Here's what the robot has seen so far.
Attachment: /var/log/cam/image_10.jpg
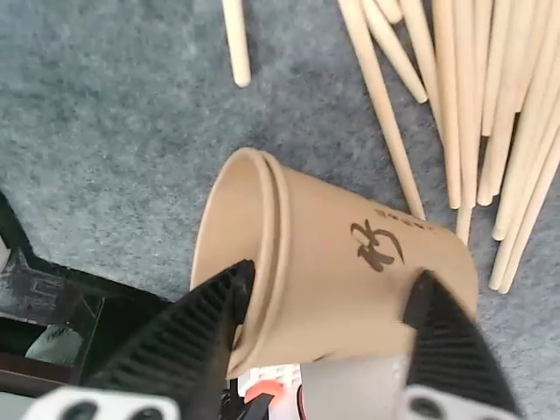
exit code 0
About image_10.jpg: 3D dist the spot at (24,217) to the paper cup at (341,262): 129 millimeters
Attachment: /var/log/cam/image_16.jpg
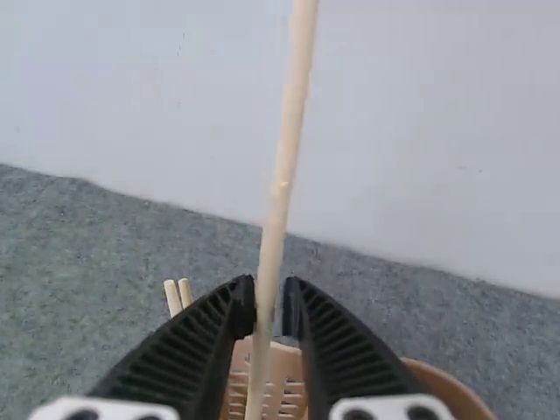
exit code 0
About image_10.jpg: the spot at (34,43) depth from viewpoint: 120 millimeters
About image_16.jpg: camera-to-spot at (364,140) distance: 349 millimeters
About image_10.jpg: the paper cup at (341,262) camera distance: 120 millimeters
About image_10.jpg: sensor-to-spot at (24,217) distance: 159 millimeters
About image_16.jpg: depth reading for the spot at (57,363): 308 millimeters
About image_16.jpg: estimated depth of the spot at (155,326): 338 millimeters
